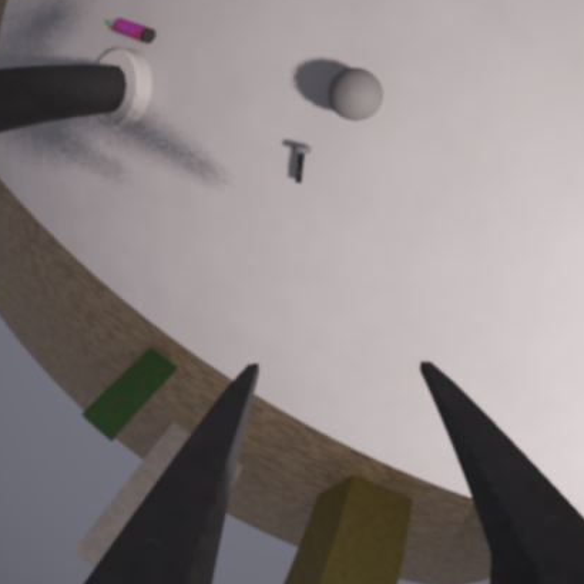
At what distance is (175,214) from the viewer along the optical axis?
329 millimetres

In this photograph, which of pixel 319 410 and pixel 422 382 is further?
pixel 319 410

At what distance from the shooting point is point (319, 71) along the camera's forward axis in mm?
213

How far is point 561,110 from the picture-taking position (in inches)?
6.16

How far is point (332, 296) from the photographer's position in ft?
1.011

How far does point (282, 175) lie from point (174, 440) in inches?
110.27

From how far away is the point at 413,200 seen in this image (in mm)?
238

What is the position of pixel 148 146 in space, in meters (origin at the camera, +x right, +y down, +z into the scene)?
(-0.155, -0.151, 0.300)

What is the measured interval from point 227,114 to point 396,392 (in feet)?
1.083

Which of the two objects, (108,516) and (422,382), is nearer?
(422,382)

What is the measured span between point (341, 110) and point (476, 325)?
8.67 inches

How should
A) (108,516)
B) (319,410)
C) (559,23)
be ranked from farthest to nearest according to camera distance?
(108,516) > (319,410) > (559,23)

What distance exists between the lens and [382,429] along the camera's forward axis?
37.7 cm

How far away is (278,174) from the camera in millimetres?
268

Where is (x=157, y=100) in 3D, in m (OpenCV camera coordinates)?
(-0.140, -0.189, 0.272)

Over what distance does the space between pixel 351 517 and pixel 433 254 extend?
2.206m

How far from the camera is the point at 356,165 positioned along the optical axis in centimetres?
24.1

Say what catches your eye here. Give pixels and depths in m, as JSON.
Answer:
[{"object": "bolt", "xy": [301, 160], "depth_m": 0.245}, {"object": "ball", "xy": [355, 94], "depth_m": 0.181}, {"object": "marker", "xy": [133, 30], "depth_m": 0.224}]
